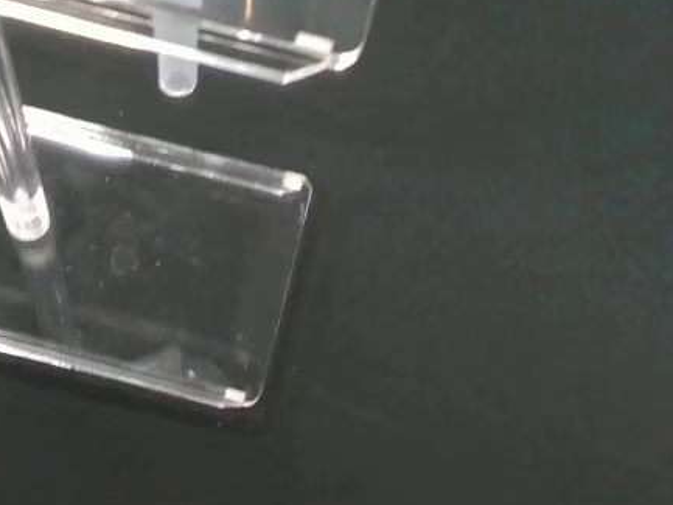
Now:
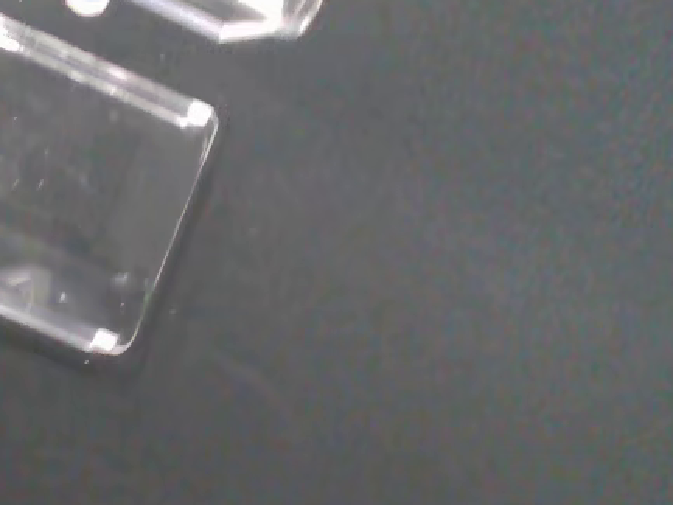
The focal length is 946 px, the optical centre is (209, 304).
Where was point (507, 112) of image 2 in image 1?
[594, 135]
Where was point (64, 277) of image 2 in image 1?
[190, 353]
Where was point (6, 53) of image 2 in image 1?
[113, 158]
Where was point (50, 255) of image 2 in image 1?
[173, 329]
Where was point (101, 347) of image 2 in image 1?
[232, 402]
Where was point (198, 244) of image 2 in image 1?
[309, 301]
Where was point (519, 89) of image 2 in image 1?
[603, 112]
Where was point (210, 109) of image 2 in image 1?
[303, 177]
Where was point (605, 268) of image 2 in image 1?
out of view
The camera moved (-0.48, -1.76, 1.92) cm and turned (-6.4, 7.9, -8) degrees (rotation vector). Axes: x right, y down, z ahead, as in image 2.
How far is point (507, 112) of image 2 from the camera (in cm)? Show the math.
Same point in image 1: (594, 135)
Lens distortion: small
Without the rotation = (594, 135) rotated by (6.4, -7.9, 8) degrees = (482, 80)
Disparity in y = 80 − 112 = -32 px
Pixels from centre = 80 − 304 = -224 px
Depth = (focal length × move down − pixels from centre × move ahead) ÷ disparity = (946 × (-1.76) − (-224) × 1.92) ÷ (-32) = (-1664.96 − (-430.08)) ÷ (-32) = -1234.88 ÷ (-32) = 38.6 cm
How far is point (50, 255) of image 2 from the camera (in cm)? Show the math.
Same point in image 1: (173, 329)
Lens distortion: small
Without the rotation = (173, 329) rotated by (6.4, -7.9, 8) degrees = (45, 208)
Disparity in y = 208 − 255 = -47 px
Pixels from centre = 208 − 304 = -96 px
Depth = (focal length × move down − pixels from centre × move ahead) ÷ disparity = (946 × (-1.76) − (-96) × 1.92) ÷ (-47) = (-1664.96 − (-184.32)) ÷ (-47) = -1480.64 ÷ (-47) = 31.5 cm
